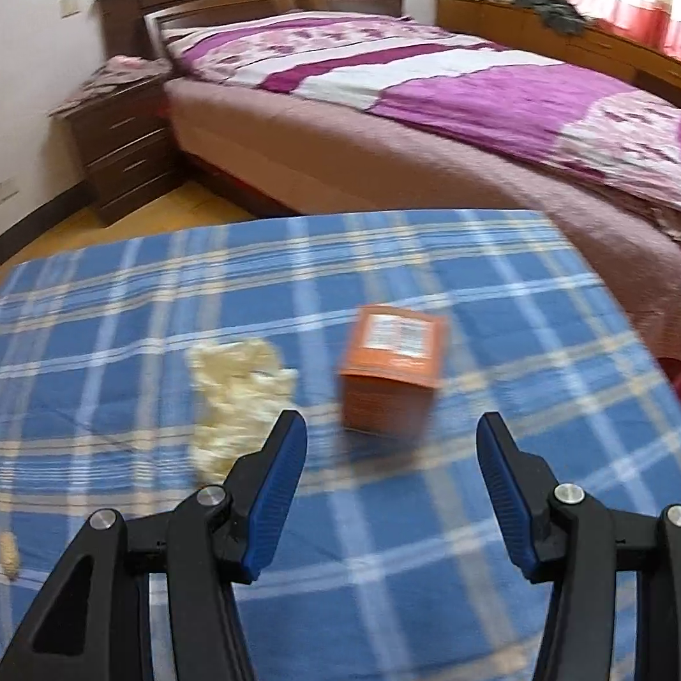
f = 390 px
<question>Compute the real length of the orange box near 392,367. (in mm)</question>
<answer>It's about 64 mm long.</answer>
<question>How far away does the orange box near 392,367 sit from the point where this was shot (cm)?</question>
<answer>About 16.6 cm.</answer>
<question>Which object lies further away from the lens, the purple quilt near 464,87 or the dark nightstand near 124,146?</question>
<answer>The more distant is the dark nightstand.</answer>
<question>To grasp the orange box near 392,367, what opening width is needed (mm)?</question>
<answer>Somewhere near 43 mm.</answer>
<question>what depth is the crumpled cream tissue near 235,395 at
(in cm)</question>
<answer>It's about 16.5 cm away.</answer>
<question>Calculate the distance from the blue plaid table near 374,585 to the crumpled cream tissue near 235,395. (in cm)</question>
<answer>About 10.7 cm, straight-line.</answer>
